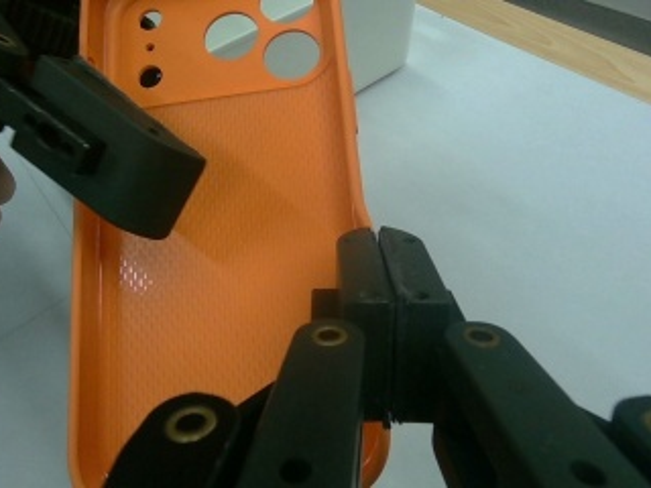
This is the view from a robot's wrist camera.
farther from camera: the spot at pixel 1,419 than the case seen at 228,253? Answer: yes
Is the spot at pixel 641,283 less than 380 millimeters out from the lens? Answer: yes
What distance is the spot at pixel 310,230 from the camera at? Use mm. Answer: It's about 103 millimeters away.
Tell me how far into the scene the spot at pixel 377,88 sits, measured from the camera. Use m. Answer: I'd estimate 0.373 meters.
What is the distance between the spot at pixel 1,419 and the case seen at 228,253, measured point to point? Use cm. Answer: I'd say 22.0 centimeters.
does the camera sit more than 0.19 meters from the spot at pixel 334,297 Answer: no
